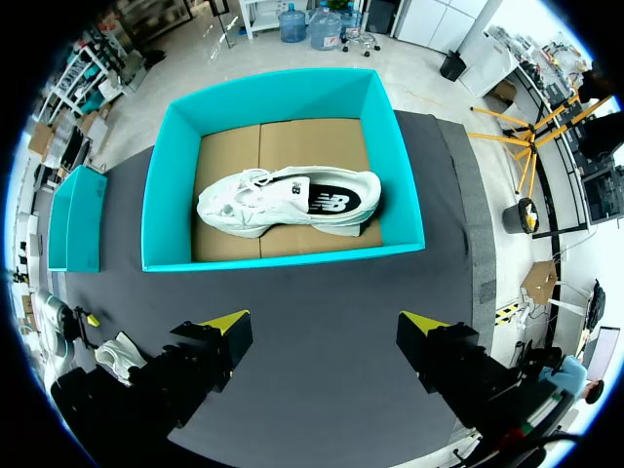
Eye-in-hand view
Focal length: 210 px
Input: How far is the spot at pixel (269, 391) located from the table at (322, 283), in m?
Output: 0.251 metres
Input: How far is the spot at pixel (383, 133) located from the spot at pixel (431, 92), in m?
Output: 1.809 metres
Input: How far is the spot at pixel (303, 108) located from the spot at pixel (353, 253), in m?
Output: 0.305 metres
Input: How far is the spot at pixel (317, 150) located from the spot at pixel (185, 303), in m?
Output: 0.398 metres
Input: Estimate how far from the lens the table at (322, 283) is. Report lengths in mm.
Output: 343 millimetres
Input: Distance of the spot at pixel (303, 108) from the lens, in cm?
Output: 33.7 centimetres
